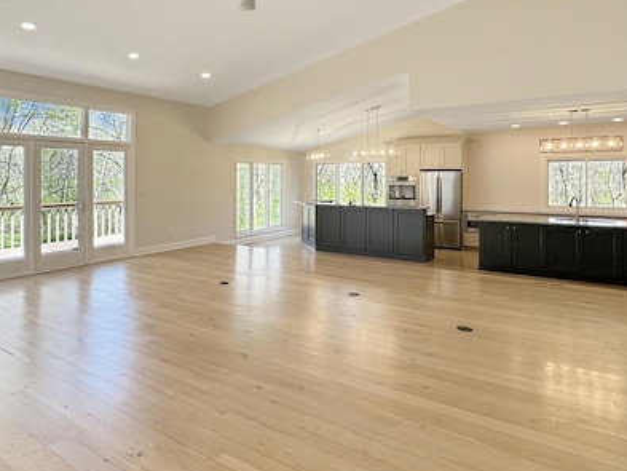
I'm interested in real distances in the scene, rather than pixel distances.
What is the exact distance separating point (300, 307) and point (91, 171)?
179 inches

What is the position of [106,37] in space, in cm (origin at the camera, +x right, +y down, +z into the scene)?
(-261, -249, 507)

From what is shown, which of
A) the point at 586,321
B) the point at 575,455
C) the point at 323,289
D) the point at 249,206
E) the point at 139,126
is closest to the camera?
the point at 575,455

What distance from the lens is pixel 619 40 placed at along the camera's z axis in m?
5.21

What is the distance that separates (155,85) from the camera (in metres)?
7.27

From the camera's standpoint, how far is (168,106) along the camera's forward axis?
8.35 meters

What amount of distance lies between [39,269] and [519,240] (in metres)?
7.57

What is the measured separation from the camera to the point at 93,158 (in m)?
7.05

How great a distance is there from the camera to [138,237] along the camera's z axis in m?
7.99

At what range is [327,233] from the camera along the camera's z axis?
30.4 ft

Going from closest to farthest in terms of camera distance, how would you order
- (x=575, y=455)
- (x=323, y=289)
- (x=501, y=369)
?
(x=575, y=455), (x=501, y=369), (x=323, y=289)

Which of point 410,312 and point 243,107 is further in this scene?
point 243,107

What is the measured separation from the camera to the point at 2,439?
2.25m

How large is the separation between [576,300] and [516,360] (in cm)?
248

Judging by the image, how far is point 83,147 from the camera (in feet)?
22.5

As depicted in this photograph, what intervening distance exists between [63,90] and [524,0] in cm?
663

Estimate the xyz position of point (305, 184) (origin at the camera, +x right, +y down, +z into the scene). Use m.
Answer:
(-0.32, -1.58, 13.34)

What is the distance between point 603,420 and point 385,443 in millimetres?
1387

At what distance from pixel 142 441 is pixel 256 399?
0.78 meters

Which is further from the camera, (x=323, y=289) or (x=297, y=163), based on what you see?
(x=297, y=163)

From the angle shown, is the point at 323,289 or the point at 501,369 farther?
the point at 323,289

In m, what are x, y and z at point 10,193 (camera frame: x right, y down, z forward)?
(-4.50, -0.61, 5.91)

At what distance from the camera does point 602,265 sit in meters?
6.93
